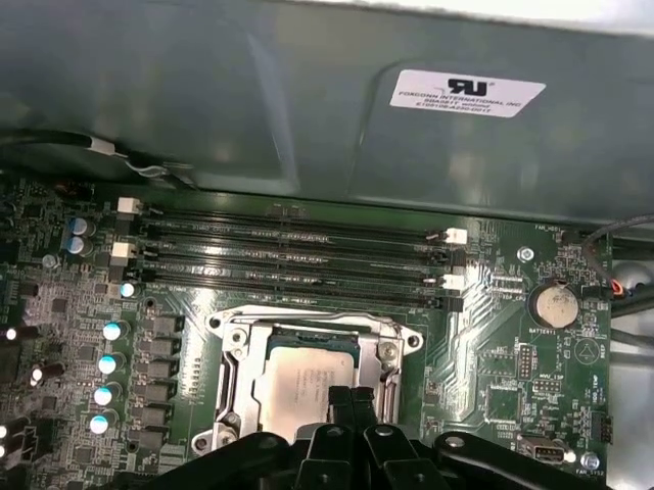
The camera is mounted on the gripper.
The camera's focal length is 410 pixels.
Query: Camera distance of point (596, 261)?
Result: Looks like 18.1 centimetres.
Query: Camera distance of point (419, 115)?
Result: Looks like 10.2 centimetres.
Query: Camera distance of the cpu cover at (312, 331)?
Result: Looks like 18.8 centimetres.
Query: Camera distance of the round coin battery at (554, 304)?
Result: Looks like 18.9 centimetres.
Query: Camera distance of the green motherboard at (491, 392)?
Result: Looks like 19.1 centimetres.
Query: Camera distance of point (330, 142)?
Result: Looks like 12.6 centimetres.
